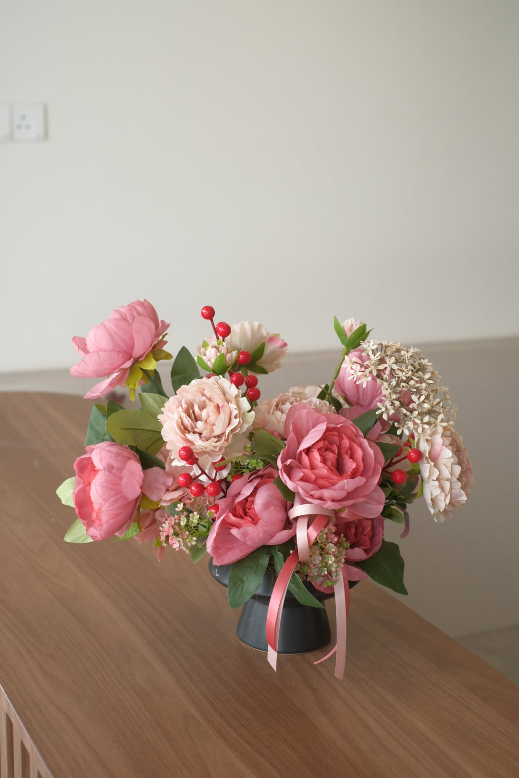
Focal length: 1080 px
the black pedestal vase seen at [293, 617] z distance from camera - 116.2cm
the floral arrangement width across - 37.8cm
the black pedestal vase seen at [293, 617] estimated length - 14.9cm
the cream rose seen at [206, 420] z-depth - 100.7cm
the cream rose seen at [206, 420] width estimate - 8.7cm
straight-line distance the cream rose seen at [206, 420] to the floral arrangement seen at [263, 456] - 8.2cm
